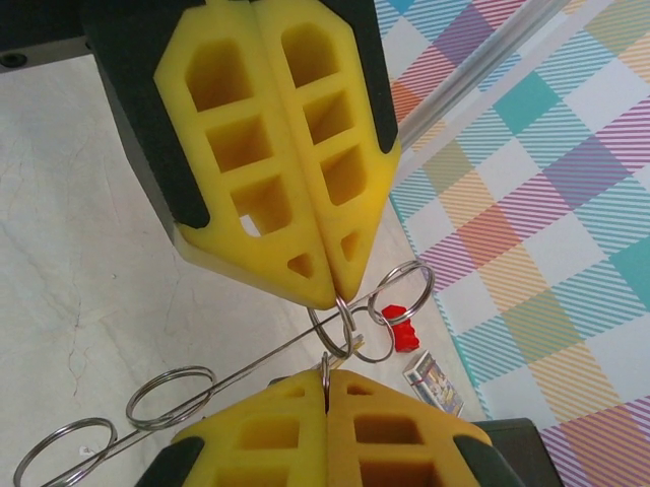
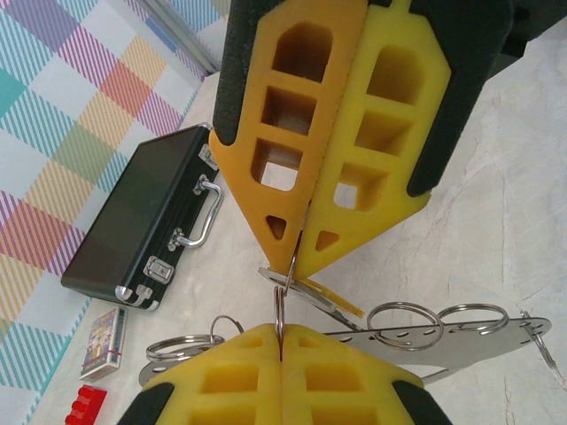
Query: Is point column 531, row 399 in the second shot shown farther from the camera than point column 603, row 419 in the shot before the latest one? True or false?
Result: false
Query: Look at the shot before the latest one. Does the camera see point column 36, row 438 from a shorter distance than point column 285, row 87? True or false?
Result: false
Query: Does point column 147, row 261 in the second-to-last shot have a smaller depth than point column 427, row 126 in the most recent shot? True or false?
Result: false
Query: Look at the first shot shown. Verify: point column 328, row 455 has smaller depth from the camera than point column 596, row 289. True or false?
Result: true
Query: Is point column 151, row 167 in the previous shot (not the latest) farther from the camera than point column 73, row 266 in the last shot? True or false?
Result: false
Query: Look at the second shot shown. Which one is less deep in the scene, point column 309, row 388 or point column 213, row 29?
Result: point column 309, row 388
